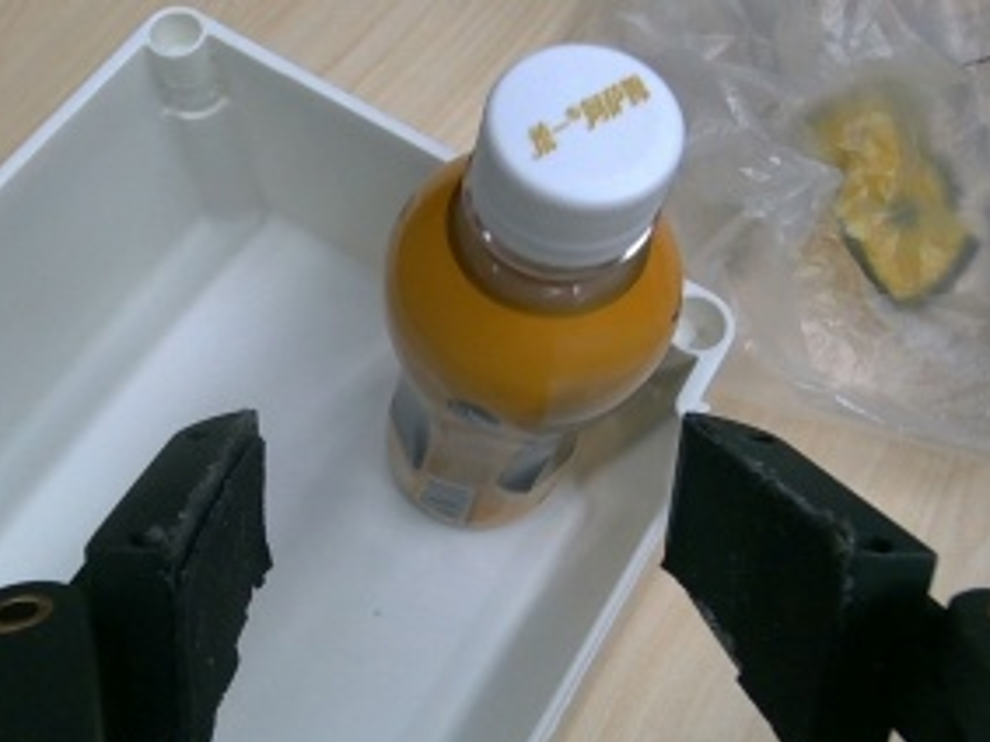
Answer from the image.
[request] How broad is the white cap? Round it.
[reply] 1 in
